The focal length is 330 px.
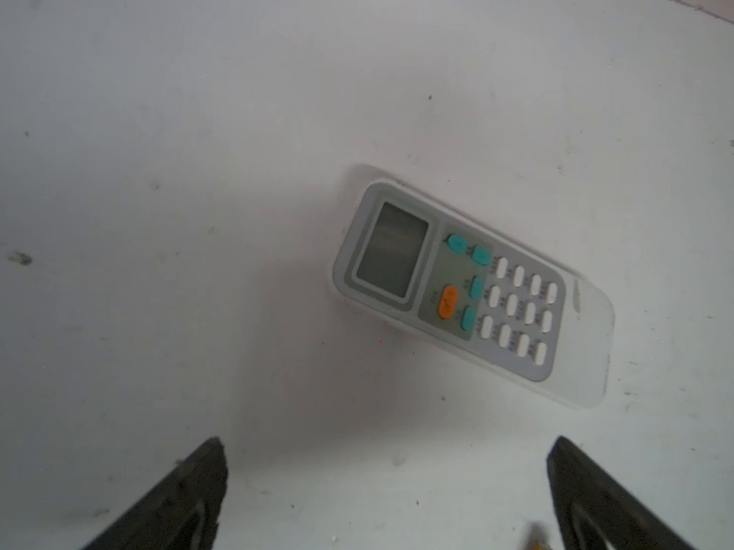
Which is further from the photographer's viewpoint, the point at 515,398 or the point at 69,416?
the point at 515,398

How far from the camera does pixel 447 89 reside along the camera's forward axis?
0.183 metres

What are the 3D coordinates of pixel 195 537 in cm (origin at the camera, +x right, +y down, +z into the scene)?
(-4.2, 6.0, 8.6)

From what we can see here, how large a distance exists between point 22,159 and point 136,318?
7.3 cm

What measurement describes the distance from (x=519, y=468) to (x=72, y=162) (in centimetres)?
22.1

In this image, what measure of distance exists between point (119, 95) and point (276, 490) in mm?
165

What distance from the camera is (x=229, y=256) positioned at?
0.141 m

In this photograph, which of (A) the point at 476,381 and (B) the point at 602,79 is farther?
(B) the point at 602,79

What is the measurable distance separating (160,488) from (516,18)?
0.279 metres

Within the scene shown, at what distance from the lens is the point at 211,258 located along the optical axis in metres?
0.140

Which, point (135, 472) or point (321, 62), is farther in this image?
point (321, 62)

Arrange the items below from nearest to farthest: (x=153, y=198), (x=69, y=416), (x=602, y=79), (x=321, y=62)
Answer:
(x=69, y=416)
(x=153, y=198)
(x=321, y=62)
(x=602, y=79)

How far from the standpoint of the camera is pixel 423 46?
18.6 centimetres

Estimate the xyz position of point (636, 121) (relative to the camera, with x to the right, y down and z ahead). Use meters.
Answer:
(0.181, -0.096, 0.209)

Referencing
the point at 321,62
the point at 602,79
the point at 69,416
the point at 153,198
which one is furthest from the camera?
the point at 602,79

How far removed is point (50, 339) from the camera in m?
0.124

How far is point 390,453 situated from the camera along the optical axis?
137 millimetres

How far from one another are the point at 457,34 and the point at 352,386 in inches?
7.75

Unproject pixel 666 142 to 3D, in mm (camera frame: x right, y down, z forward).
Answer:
(204, -84, 211)

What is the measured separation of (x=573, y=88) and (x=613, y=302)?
0.130m

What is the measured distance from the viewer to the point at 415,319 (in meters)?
0.134

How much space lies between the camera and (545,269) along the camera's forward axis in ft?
0.501

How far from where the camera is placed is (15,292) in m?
0.125
